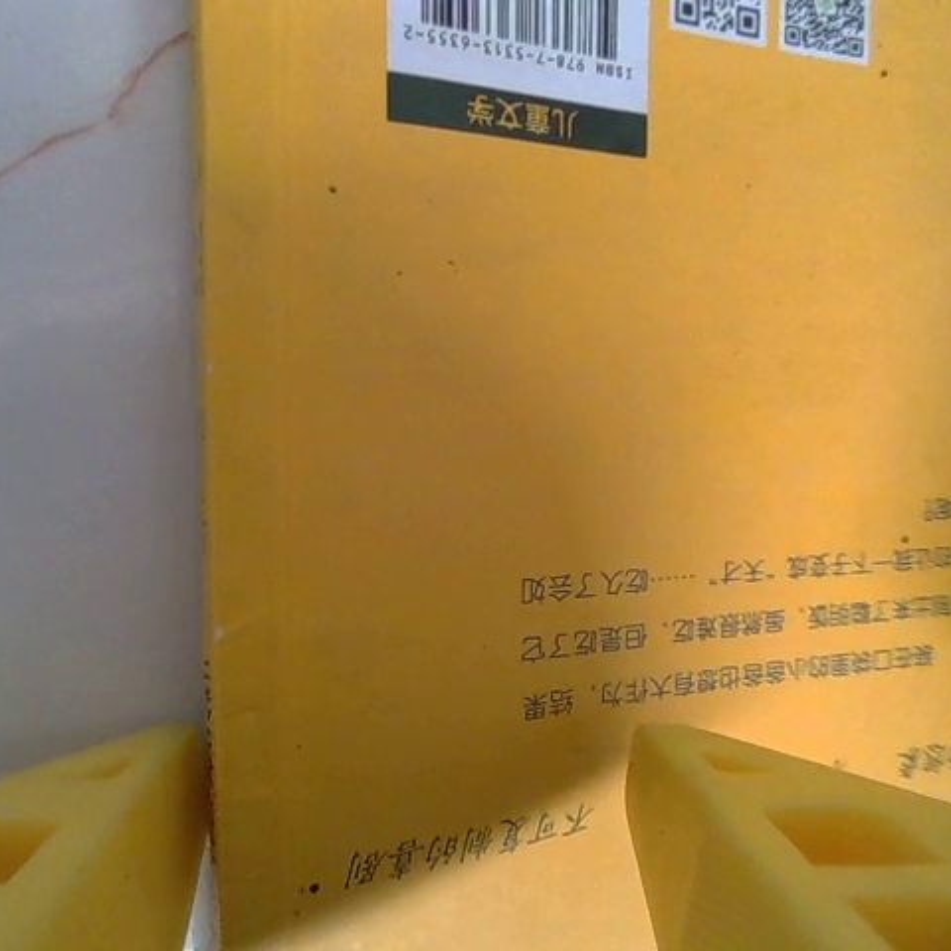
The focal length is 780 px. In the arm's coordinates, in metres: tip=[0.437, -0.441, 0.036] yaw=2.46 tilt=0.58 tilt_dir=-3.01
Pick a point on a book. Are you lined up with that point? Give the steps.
Book: at (563, 456)
Going straight down, the gripper lands at: (418, 764)
Gap right in the image ≈ 0.018 m
Gap up in the image ≈ 0.037 m
Image right, in the arm's axes = (cos(yaw), sin(yaw)) = (cos(2.46), sin(2.46)) = (-0.777, 0.630)
Image up, in the arm's axes = (-sin(yaw), cos(yaw)) = (-0.630, -0.777)
Move = gap right × image right + gap up × image up = 0.018 × (-0.777, 0.630) + 0.037 × (-0.630, -0.777) = (-0.037, -0.017) m
New position = tip + move = (0.437, -0.441) + (-0.037, -0.017) = (0.400, -0.458) m
Distance to move = √((-0.037)² + (-0.017)²) = 0.041 m
Lined up (within 0.02 m)? 0.041 ≥ 0.02, so no
